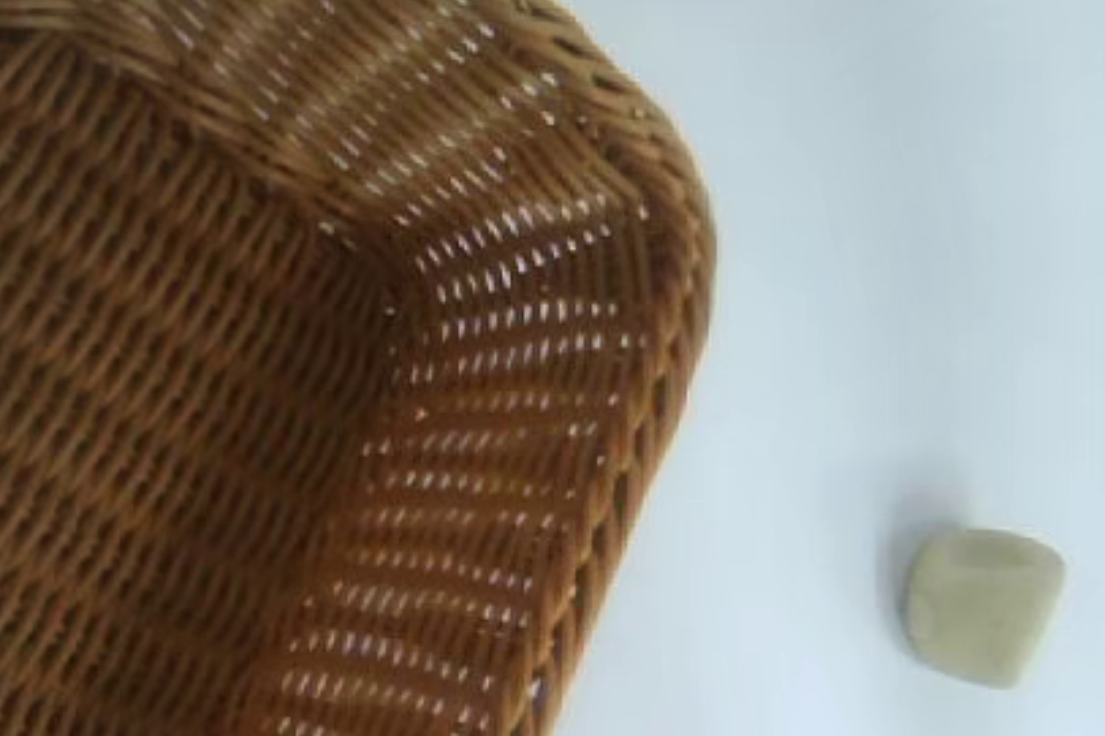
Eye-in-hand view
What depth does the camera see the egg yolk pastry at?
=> roughly 20.1 inches
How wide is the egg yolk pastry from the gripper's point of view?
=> roughly 1.9 inches
